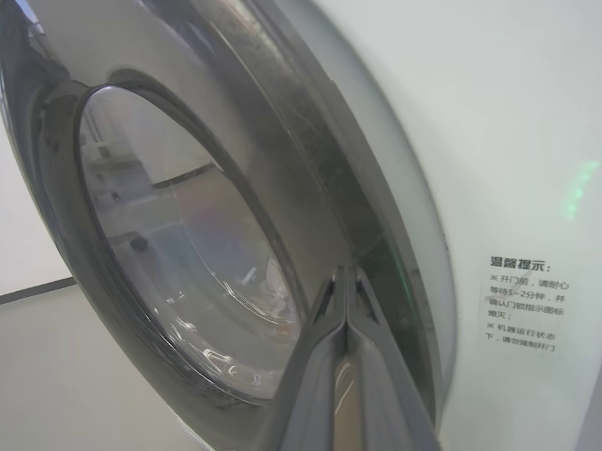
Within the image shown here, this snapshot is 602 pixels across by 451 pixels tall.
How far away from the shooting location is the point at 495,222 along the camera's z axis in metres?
0.10

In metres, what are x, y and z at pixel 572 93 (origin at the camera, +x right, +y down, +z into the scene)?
(0.081, -0.040, 0.081)

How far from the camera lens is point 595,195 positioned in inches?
3.38

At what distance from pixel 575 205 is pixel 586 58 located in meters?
0.04

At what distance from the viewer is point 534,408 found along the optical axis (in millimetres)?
121

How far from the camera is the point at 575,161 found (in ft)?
0.28

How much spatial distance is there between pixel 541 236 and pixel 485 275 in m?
0.03

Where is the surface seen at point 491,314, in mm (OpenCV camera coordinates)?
(78, 37, 117)

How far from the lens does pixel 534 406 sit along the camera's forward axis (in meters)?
0.12

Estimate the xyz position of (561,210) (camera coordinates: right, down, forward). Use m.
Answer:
(0.088, -0.005, 0.092)

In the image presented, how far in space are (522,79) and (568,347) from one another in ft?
0.34

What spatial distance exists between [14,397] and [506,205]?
120.2 centimetres

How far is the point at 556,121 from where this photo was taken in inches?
3.35

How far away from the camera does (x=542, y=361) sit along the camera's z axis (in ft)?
0.37

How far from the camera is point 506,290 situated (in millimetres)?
111

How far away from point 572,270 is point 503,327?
3.5 cm

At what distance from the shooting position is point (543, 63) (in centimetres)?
8.2
